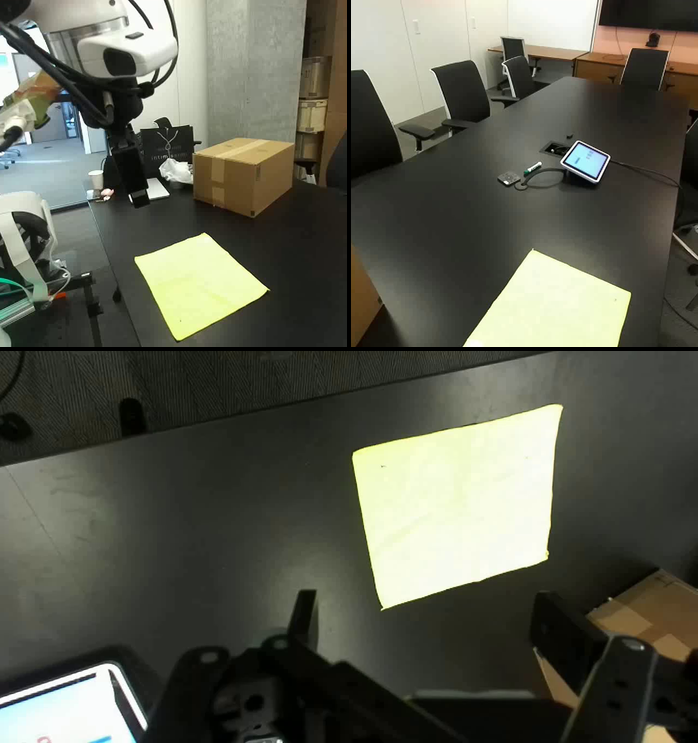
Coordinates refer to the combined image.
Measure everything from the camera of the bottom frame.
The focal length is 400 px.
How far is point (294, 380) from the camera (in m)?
1.29
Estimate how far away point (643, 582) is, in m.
0.91
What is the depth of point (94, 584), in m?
0.60
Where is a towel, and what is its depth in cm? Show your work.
Location: (458, 509)
Endpoints: (364, 531), (552, 487)
Span in pixels = sqrt((552 - 364)^2 + (531 - 487)^2) = 193 px
Real span: about 36.1 cm
Distance from the camera = focal length * real span / span in pixels = 400 * 36.1 / 193 = 74.8 cm
